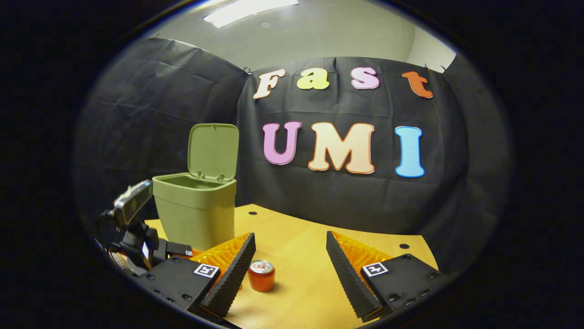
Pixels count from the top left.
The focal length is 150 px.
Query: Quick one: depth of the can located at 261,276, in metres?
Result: 0.261 metres.
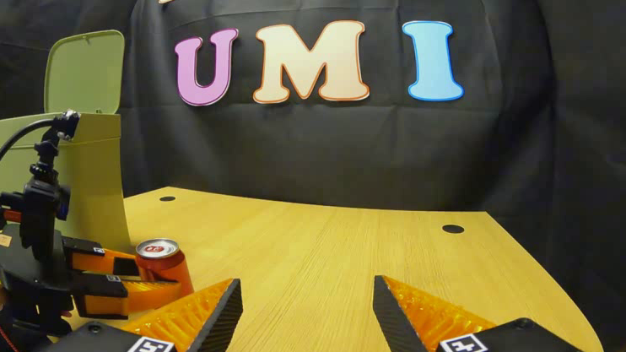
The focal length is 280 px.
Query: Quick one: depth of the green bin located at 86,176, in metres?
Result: 0.274 metres.
